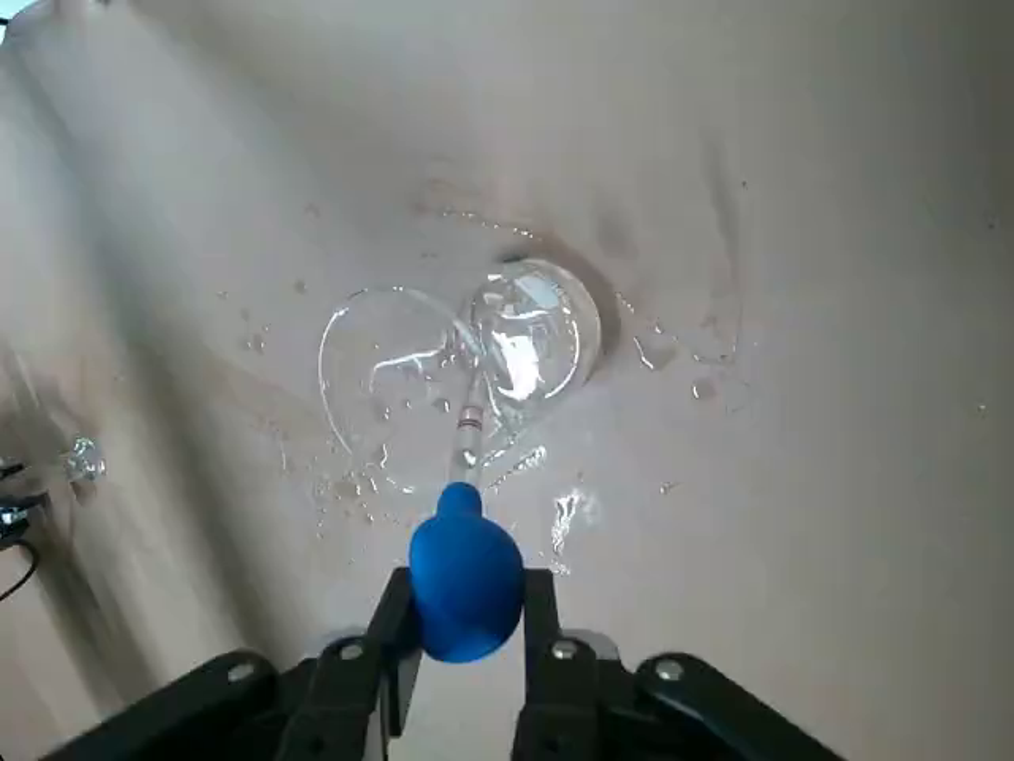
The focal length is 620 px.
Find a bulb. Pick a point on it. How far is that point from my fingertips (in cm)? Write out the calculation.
Where the fingertips would meet: pixel (475, 598), depth ≈ 15.6 cm
Bulb: pixel (466, 579), depth ≈ 13.5 cm
Forward = object depth - fingertip depth = 13.5 - 15.6 = -2.1 cm
Right of the fingertips ≈ -0.1 cm
Down from the fingertips ≈ -1.1 cm
Total distance = √(forward² + right² + down²) = √((-2.1)² + (-0.1)² + (-1.1)²) = 2.4 cm
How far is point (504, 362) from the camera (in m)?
0.368
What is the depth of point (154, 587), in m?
0.679
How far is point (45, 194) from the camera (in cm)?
56.5
